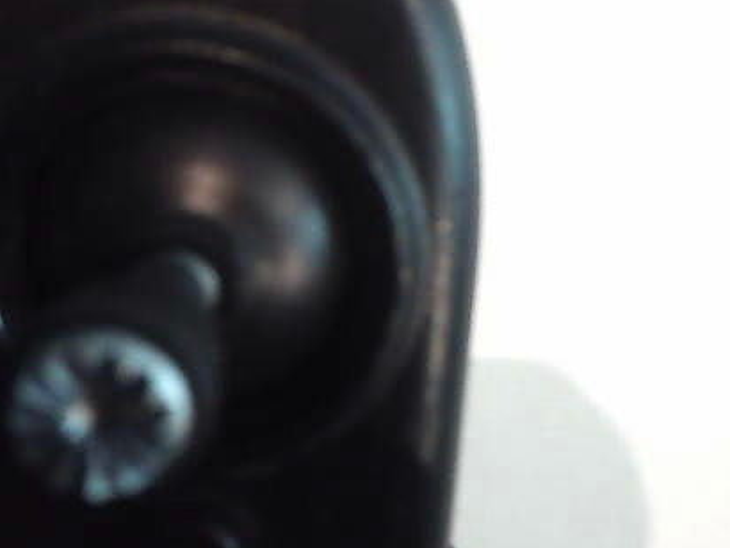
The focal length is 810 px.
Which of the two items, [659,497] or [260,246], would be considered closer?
[260,246]

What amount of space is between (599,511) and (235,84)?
0.314ft

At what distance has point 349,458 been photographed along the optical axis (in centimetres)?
6.2

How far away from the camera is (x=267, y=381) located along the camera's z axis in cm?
6.1

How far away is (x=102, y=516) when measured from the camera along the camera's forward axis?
0.064 meters

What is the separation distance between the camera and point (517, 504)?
12.4 cm

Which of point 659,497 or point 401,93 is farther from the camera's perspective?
point 659,497

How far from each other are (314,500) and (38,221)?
0.030 m

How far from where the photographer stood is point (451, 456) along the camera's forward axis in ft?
0.209

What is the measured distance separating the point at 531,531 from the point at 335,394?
77 millimetres

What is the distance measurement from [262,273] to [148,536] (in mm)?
24

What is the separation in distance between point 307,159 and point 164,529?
31 mm

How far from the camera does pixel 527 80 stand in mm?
100

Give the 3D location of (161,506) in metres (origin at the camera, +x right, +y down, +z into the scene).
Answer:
(-0.016, 0.018, 0.063)

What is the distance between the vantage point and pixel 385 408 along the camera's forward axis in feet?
0.201

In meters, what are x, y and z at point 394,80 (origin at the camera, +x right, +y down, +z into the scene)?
(0.002, -0.013, 0.055)

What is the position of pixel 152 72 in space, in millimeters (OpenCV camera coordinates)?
(-15, -14, 55)

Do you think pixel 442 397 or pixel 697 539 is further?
pixel 697 539

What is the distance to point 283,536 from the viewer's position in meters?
0.064

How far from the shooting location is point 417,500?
64mm
